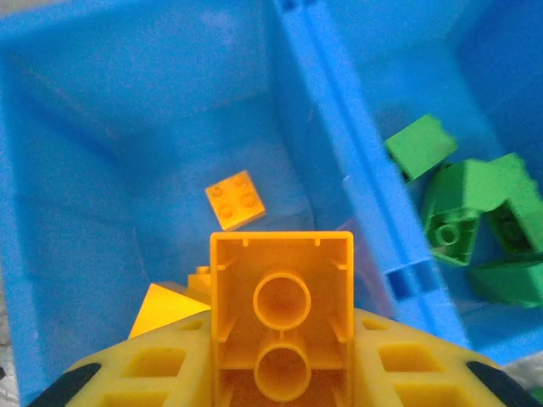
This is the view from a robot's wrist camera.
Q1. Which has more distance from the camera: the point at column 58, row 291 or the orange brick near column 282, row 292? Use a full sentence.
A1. Checking the orange brick near column 282, row 292 against the point at column 58, row 291, the farther from the camera turns out to be the point at column 58, row 291.

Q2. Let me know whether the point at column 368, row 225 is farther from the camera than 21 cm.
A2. No.

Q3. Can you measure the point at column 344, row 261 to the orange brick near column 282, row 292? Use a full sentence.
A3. A string stretched from the point at column 344, row 261 to the orange brick near column 282, row 292 would measure 1.8 cm.

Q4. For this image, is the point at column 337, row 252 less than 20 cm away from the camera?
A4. Yes.

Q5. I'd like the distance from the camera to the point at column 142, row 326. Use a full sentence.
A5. The estimated depth of the point at column 142, row 326 from the camera is 16.8 cm.

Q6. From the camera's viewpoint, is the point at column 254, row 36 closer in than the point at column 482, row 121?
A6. Yes.

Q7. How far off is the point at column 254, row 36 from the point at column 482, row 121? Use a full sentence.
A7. The vector from the point at column 482, row 121 to the point at column 254, row 36 has a length of 18.3 cm.

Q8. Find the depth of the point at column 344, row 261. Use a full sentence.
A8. The point at column 344, row 261 appears at a camera distance of 7.7 cm.

